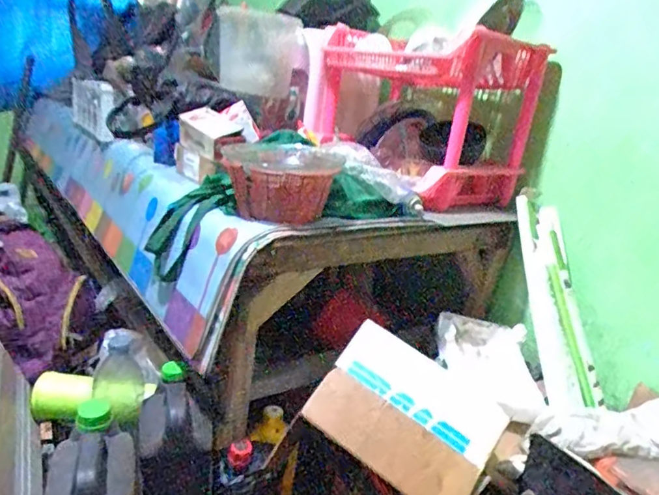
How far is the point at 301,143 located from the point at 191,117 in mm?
267

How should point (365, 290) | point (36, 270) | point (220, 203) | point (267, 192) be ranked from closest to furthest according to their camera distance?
point (267, 192)
point (220, 203)
point (365, 290)
point (36, 270)

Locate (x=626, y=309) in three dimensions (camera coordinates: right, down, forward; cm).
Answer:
(61.9, 12.9, 102.6)

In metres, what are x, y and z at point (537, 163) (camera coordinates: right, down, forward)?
(0.472, -0.190, 1.118)

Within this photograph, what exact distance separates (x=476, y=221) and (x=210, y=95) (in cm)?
70.0

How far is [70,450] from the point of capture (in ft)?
2.36

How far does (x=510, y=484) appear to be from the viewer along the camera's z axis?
2.898ft

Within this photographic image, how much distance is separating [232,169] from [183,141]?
11.39 inches

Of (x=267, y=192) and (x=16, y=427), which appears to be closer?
(x=267, y=192)

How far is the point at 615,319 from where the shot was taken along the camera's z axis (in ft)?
3.43

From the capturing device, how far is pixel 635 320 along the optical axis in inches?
39.96

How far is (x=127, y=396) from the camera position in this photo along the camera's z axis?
90.6cm

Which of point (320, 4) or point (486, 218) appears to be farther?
point (320, 4)

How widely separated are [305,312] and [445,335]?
345 millimetres

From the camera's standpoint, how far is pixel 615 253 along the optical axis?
1033 millimetres

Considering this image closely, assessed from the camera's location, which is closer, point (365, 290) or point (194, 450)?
point (194, 450)

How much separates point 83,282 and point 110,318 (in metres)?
0.11

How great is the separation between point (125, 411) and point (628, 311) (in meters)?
1.01

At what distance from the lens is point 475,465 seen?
0.72 metres

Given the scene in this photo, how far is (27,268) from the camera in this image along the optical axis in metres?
1.21

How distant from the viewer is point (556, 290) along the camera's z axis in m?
1.01

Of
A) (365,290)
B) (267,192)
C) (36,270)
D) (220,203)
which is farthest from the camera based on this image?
(36,270)

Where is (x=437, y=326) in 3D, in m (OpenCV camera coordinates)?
(0.252, 0.184, 1.147)
